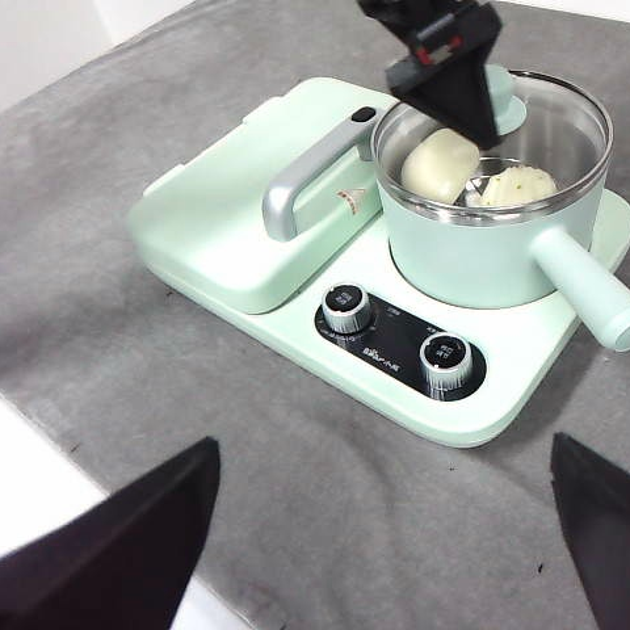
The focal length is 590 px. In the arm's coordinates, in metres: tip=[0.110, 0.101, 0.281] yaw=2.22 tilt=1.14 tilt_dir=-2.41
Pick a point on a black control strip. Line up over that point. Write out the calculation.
Black control strip: pixel (387, 344)
Spot straight below the gripper: below the image
Error right in the image ≈ -0.033 m
Error up in the image ≈ 0.200 m
Image right, in the arm's axes = (cos(yaw), sin(yaw)) = (cos(2.22), sin(2.22)) = (-0.605, 0.797)
Image up, in the arm's axes = (-sin(yaw), cos(yaw)) = (-0.797, -0.605)
Move = error right × image right + error up × image up = -0.033 × (-0.605, 0.797) + 0.200 × (-0.797, -0.605) = (-0.139, -0.147) m
Goal = tip + move = (0.110, 0.101) + (-0.139, -0.147) = (-0.029, -0.046) m
Length of the move = √((-0.139)² + (-0.147)²) = 0.202 m
Lined up before moving (within 0.02 m)? 0.202 ≥ 0.02, so no
